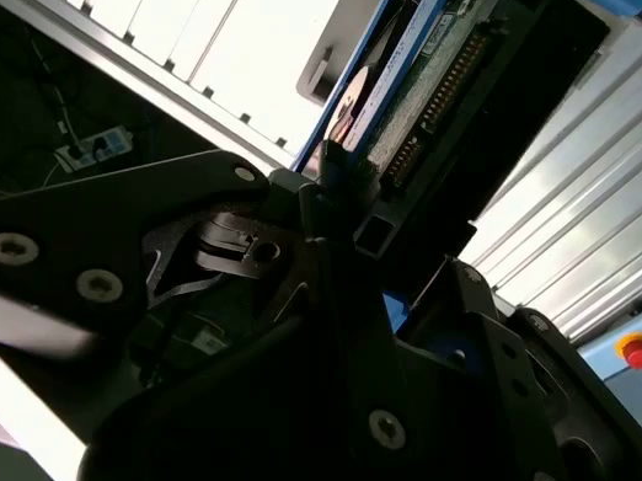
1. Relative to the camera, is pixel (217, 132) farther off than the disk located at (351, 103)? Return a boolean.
true
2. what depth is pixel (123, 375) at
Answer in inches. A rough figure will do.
I'd estimate 3 inches.
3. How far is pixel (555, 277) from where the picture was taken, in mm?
Estimated at 519 millimetres.
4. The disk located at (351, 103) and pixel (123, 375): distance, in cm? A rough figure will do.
roughly 15 centimetres
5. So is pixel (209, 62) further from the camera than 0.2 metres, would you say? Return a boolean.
true
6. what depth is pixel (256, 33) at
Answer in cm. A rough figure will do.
Around 41 centimetres.
